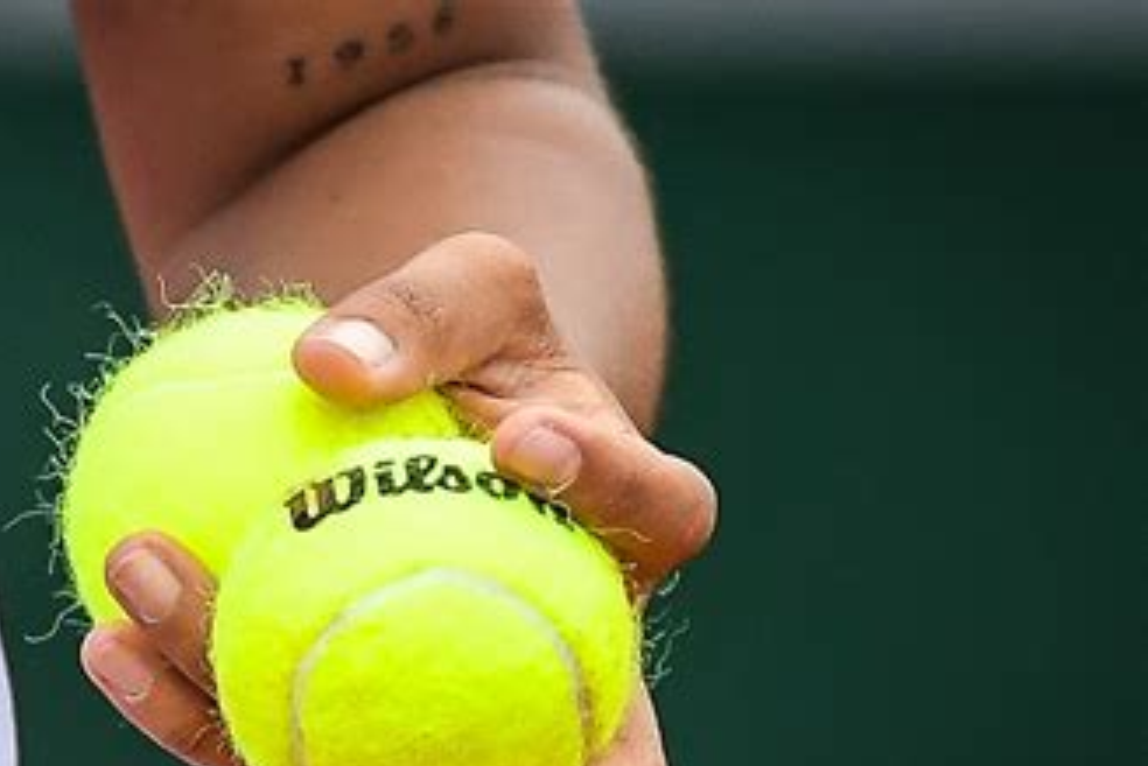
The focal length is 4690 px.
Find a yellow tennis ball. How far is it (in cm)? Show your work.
Position in the image: (418, 645)
Edges: (222, 694), (624, 589)
Apparent size = √((624 − 222)² + (694 − 589)²) = 415 px
Real size ≈ 6.6 cm
Depth = focal length × real size ÷ apparent size = 4690 × 6.6 ÷ 415 = 74.6 cm
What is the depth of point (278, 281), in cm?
85.9
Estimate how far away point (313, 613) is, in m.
0.739
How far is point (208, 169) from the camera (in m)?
0.886
